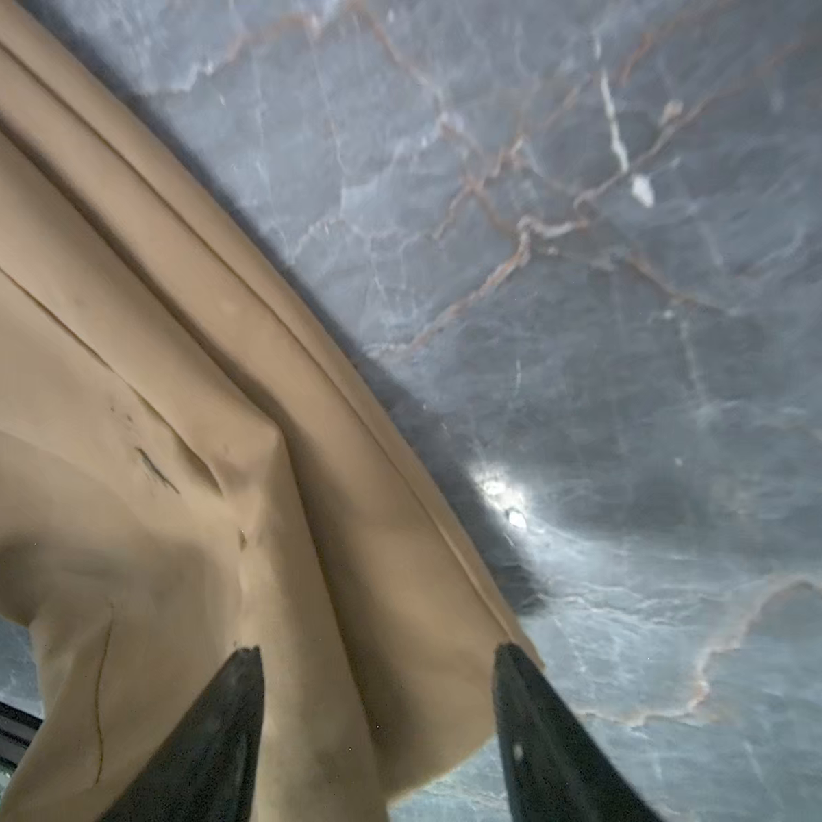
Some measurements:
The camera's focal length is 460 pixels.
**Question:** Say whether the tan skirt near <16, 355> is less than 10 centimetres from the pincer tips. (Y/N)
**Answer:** N.

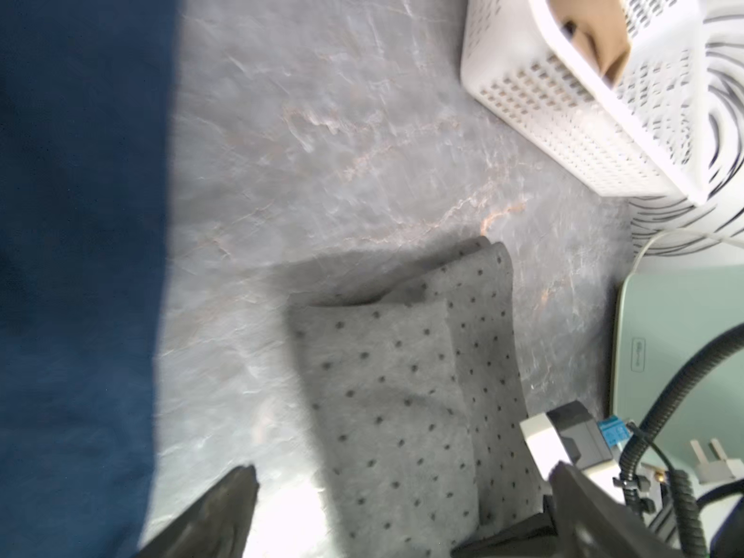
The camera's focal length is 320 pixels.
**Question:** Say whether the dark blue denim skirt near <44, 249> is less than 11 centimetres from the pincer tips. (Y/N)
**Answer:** N.

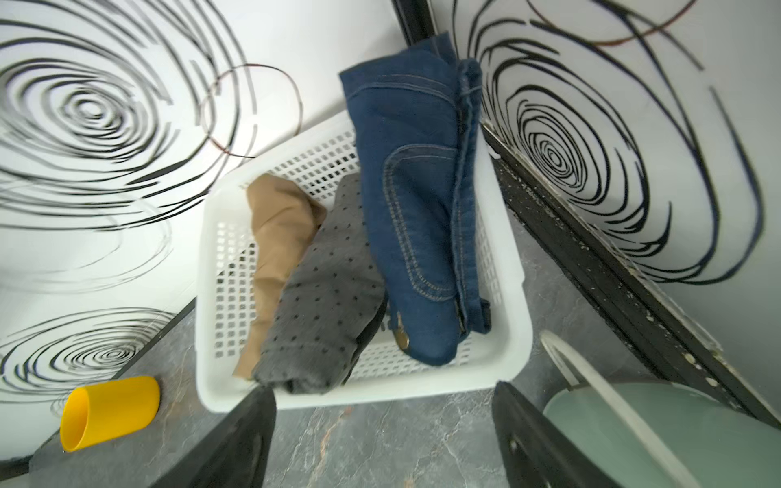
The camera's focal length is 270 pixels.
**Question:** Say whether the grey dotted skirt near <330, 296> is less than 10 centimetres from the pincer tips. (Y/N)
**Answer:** N.

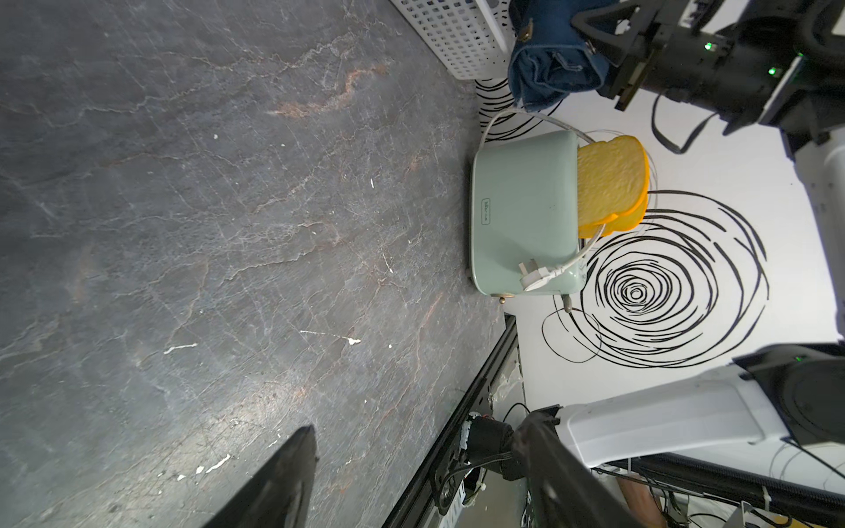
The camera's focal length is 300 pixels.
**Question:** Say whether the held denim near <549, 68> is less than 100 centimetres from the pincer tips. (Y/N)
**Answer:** Y.

